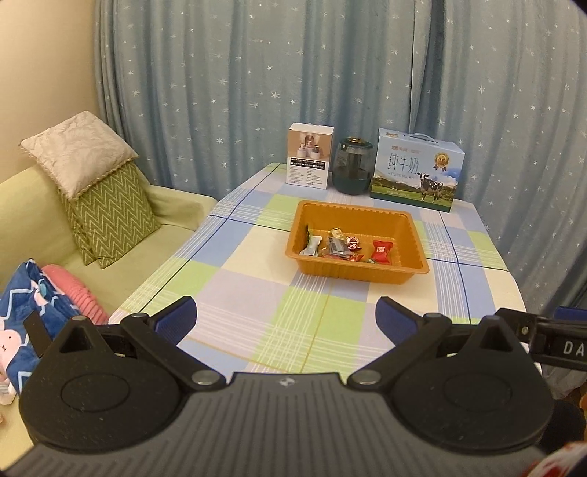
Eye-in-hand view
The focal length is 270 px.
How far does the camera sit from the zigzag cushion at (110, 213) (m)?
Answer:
0.984 meters.
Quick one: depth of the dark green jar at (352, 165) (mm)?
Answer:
About 789 millimeters from the camera.
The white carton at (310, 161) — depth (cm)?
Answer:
Close to 82.3 centimeters.
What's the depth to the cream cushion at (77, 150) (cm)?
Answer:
84.0 centimeters or so.
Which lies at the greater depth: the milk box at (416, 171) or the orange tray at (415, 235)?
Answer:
The milk box is more distant.
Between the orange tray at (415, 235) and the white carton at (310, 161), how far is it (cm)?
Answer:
41.3 centimeters or so.
